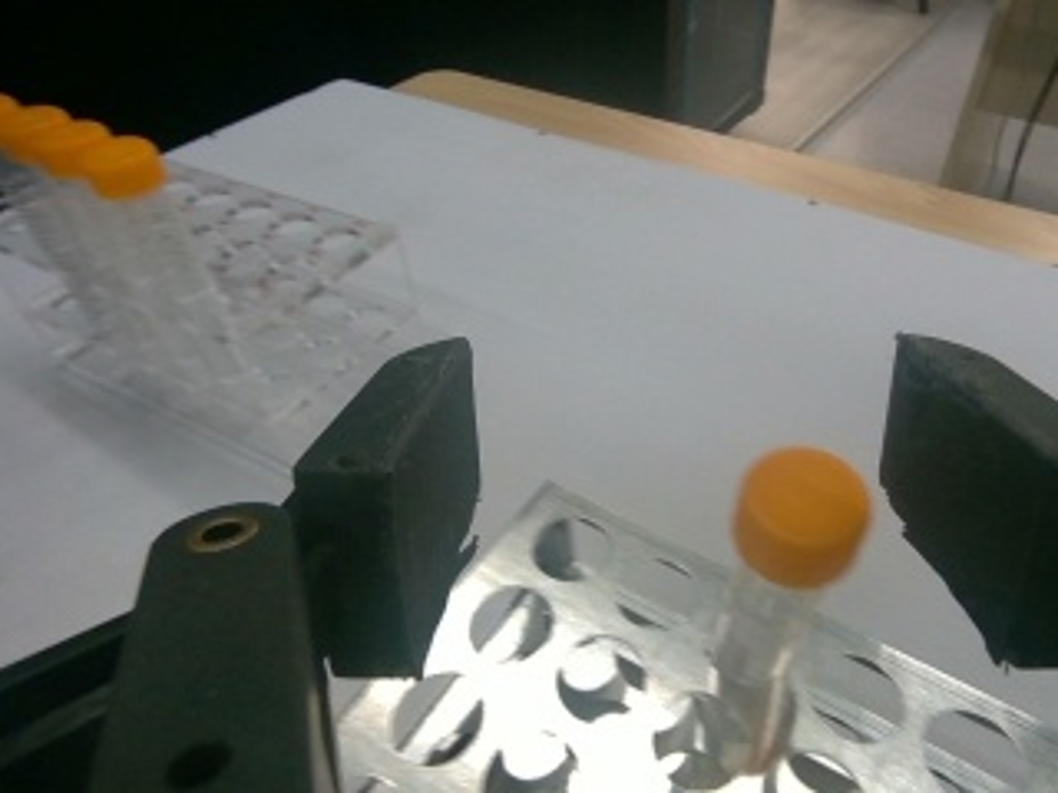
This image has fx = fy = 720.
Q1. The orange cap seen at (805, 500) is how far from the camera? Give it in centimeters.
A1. approx. 11.2 centimeters

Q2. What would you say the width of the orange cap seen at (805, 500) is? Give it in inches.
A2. approx. 0.8 inches

